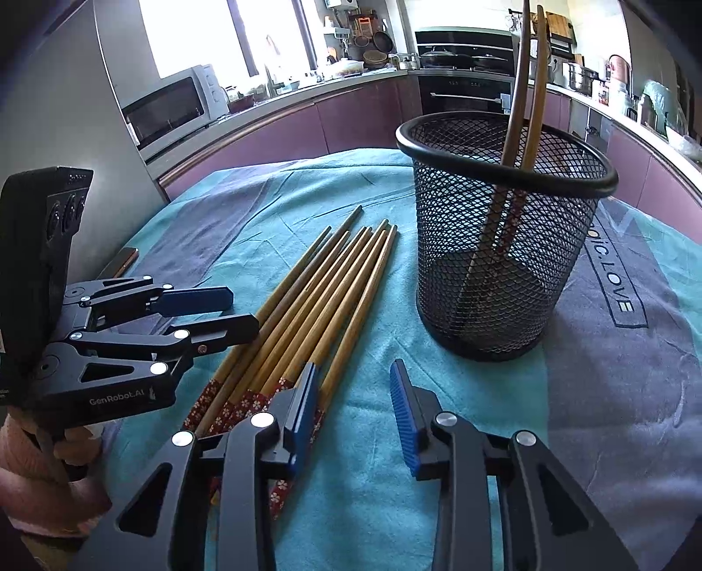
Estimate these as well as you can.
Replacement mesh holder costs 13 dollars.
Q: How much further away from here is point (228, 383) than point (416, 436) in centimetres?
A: Around 6.1 cm.
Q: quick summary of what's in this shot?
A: Grippers over a cloth-covered table in a kitchen, with a bunch of chopsticks lying next to a black mesh holder that has a couple standing in it.
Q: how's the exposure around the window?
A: Blown out to white
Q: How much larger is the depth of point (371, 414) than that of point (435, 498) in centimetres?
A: Around 3.1 cm.
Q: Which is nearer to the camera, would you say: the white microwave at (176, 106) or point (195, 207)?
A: Point (195, 207).
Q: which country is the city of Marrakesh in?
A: Morocco
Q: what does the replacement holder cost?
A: The replacement mesh holder costs 13 dollars.
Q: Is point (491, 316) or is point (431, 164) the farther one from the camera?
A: Point (491, 316).
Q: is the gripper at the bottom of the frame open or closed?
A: It's open, with a clear gap between the two jaws.
